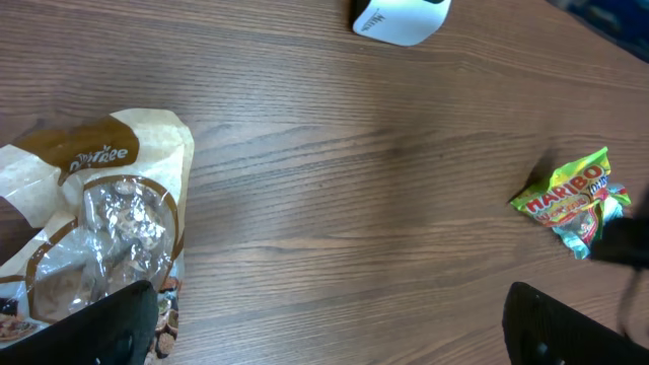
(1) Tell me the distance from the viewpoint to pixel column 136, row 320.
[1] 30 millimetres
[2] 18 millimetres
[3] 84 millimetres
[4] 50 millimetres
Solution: 3
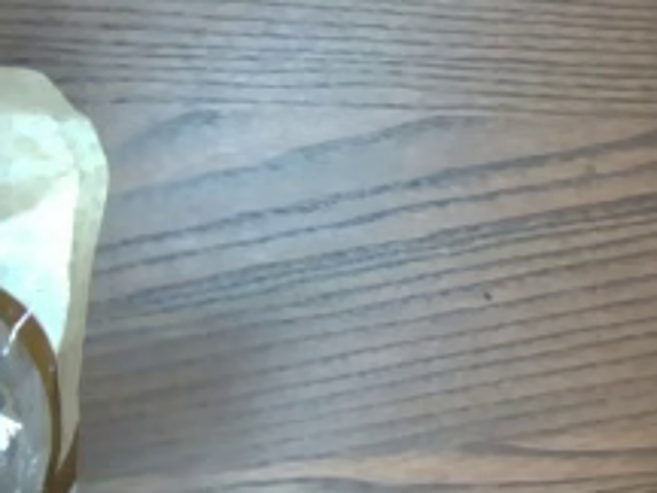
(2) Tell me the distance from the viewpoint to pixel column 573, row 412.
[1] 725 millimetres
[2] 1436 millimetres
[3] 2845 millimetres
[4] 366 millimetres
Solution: 4
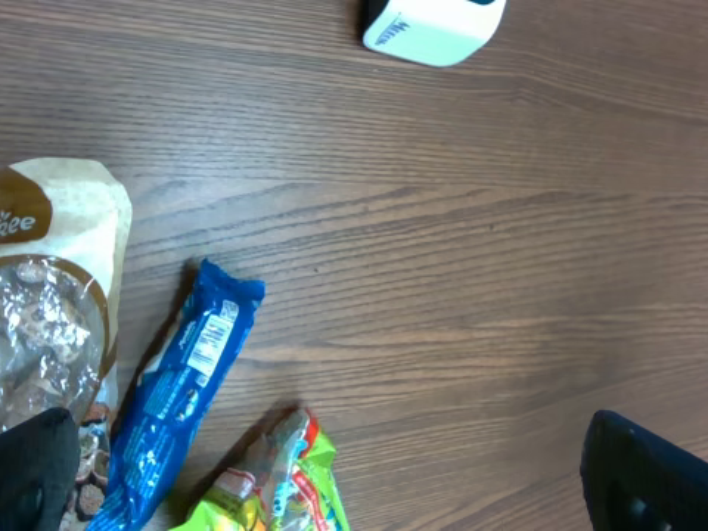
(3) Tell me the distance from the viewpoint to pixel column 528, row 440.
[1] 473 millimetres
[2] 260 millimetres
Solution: 1
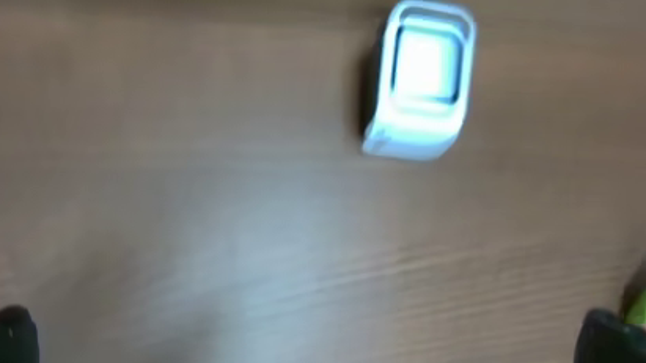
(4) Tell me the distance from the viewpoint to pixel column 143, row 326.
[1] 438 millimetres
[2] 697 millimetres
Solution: 1
